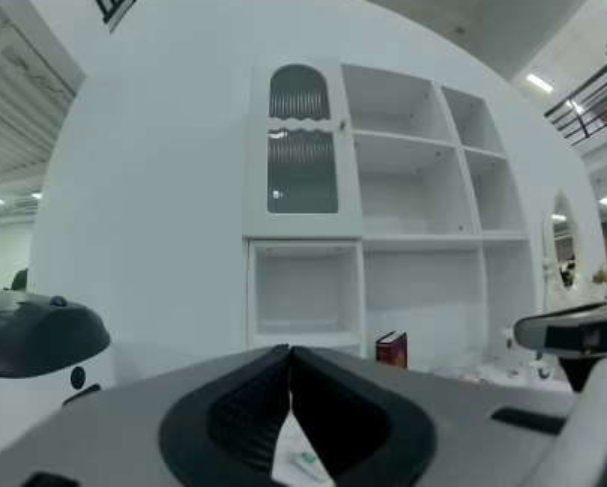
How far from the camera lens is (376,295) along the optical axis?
2.688ft

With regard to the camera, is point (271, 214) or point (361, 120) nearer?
point (271, 214)

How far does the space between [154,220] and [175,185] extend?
164 mm

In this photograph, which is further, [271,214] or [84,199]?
[84,199]

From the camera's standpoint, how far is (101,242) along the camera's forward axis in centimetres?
75.0

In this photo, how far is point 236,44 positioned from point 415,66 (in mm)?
1053

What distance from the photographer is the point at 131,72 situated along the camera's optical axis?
904 mm

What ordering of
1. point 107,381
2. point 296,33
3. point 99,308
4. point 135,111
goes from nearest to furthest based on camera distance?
point 107,381 → point 99,308 → point 135,111 → point 296,33

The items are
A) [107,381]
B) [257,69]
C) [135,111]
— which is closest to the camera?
[107,381]

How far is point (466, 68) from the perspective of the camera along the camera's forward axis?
116.0 centimetres

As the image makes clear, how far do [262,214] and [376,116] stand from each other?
78.4 cm

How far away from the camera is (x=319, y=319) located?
2.536ft

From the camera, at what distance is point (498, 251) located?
0.82 meters

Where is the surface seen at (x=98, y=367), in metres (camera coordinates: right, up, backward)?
(-0.535, -0.338, -0.427)

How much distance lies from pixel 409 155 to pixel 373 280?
47.6cm

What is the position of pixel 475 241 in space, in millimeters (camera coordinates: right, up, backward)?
(576, 3, -668)

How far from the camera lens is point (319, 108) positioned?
2.052 ft

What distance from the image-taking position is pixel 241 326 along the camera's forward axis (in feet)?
1.71

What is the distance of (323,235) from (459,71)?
1.61 metres

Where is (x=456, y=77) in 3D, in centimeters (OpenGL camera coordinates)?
(100.1, 105.2, -111.2)

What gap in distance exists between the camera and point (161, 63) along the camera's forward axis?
92.5cm

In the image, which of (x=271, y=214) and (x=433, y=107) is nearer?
(x=271, y=214)

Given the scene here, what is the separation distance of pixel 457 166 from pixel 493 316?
0.67 m
